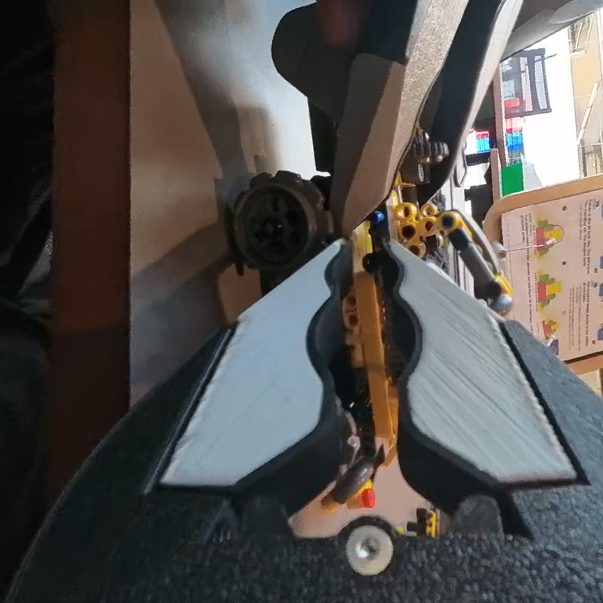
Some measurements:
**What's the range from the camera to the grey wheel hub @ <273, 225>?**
around 5.9 inches

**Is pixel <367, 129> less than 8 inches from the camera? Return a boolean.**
true

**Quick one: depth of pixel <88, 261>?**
around 5.1 inches

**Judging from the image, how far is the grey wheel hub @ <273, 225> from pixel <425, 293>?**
around 2.7 inches

